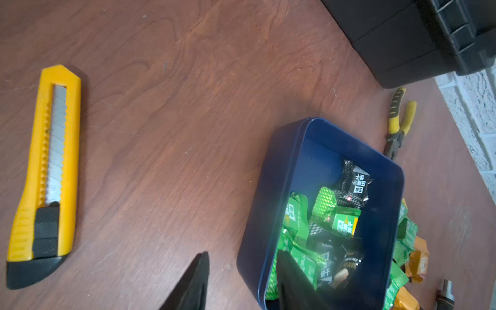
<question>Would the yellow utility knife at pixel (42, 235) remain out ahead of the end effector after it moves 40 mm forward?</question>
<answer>nope</answer>
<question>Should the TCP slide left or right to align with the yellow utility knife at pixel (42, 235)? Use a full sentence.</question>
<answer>Relative to the end effector, the yellow utility knife at pixel (42, 235) falls on the left.</answer>
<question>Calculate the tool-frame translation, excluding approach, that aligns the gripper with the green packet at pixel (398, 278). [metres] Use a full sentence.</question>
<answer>The alignment correction needed for the green packet at pixel (398, 278) in the end effector's frame is 0.272 m right and 0.227 m down.</answer>
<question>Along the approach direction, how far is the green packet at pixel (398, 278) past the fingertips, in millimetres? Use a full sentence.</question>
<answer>The axial distance from the jaws to the green packet at pixel (398, 278) is 120 mm.</answer>
